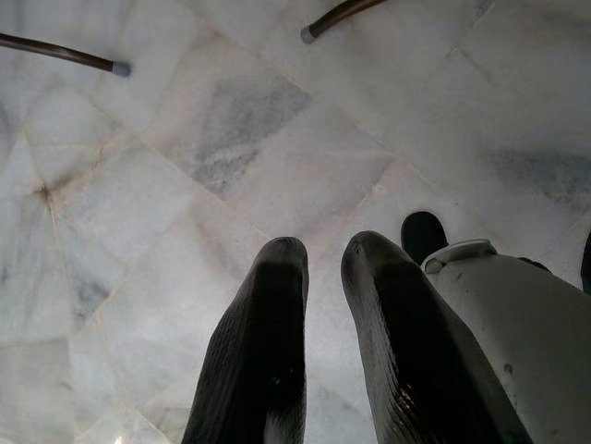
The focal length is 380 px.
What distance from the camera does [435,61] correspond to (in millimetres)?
623

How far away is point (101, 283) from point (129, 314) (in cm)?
9.2

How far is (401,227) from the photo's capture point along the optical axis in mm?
644

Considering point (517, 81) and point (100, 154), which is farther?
point (100, 154)

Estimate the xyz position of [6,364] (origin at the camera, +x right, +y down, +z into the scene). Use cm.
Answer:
(-67.3, 33.2, 86.3)

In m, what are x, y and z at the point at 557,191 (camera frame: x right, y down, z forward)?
(0.412, -0.047, 0.593)

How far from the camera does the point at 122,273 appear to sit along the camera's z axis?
0.776 metres

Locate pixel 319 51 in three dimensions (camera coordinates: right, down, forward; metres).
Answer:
(0.036, -0.300, 0.663)

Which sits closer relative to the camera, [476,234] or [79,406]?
[476,234]

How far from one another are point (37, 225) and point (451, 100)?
34.77 inches

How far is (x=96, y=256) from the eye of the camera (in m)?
0.791

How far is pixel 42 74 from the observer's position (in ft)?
2.707

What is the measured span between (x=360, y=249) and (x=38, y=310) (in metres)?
0.975

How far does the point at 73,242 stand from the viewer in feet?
2.641

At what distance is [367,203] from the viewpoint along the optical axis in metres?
0.655

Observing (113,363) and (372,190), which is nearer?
(372,190)

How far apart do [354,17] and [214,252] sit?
493mm

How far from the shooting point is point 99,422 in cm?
80.3

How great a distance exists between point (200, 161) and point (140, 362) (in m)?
0.432

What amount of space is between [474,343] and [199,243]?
70.3cm

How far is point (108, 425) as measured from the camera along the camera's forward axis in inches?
31.41
